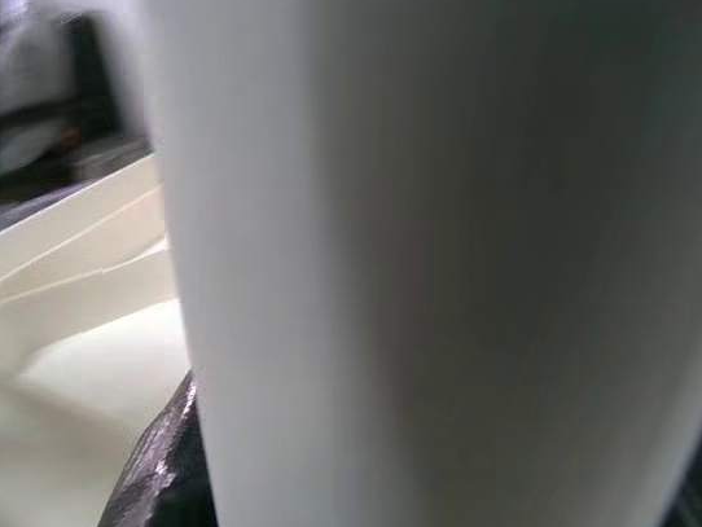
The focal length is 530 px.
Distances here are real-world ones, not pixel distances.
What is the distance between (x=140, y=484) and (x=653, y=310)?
0.06 m

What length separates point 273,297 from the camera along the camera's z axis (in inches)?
2.18

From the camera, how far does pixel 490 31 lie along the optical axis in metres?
0.04

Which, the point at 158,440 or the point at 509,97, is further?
the point at 158,440

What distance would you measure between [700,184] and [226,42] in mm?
46

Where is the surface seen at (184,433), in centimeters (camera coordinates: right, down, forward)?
(-2.1, 2.2, 6.5)

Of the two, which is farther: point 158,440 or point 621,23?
point 158,440

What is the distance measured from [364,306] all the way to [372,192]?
12 mm

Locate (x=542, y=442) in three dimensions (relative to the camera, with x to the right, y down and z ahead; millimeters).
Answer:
(21, 20, 57)

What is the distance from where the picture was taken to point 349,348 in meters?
0.05

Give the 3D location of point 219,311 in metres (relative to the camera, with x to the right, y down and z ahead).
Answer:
(-0.015, 0.006, 0.060)

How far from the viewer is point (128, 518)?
58 mm

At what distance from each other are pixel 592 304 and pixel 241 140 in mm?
38

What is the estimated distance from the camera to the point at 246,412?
61mm

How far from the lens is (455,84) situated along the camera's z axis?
0.04 metres

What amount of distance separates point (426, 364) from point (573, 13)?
0.03 meters

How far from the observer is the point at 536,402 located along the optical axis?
5.5 centimetres

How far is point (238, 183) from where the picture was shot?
0.05 meters

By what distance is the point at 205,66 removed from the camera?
49mm

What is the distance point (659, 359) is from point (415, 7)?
4.4cm
